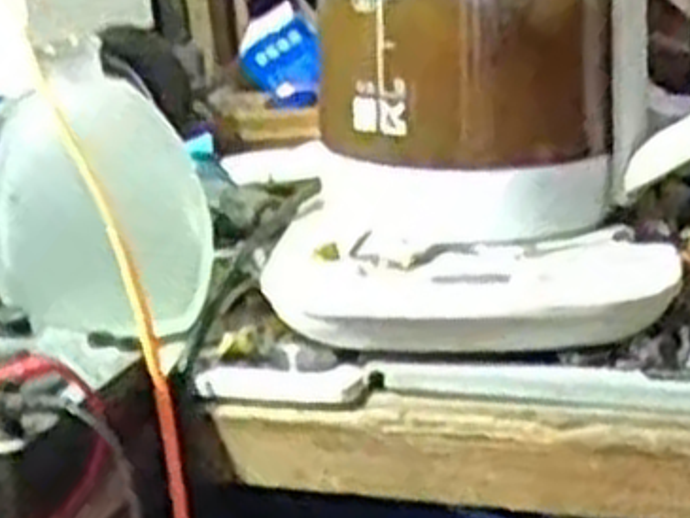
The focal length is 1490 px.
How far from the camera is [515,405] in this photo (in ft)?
1.81

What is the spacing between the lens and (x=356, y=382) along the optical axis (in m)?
0.58

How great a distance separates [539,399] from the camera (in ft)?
1.80

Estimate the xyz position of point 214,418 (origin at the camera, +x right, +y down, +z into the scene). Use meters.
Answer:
(-0.052, 0.064, 0.591)

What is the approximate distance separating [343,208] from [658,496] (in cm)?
19.6

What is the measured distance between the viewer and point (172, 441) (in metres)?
0.57

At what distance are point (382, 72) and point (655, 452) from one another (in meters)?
0.20

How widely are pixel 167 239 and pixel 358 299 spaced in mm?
99

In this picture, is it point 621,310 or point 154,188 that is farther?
point 154,188

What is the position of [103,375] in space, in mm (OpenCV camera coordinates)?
(-92, 44, 565)

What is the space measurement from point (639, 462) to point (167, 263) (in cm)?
22.2

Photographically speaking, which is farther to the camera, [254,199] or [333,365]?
[254,199]

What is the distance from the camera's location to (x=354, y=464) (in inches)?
22.48

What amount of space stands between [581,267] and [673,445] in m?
0.10

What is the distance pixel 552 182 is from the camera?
0.64m

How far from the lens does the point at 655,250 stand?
60.8 cm

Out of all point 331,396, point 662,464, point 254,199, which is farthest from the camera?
point 254,199

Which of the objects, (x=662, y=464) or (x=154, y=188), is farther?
(x=154, y=188)

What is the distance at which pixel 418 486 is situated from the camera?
56.1 cm

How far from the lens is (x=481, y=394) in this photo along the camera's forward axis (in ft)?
1.84

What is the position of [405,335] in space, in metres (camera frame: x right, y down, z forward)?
(0.023, 0.030, 0.575)

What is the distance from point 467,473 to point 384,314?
0.07 m

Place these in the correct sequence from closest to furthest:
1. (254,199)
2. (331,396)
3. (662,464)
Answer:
(662,464) → (331,396) → (254,199)
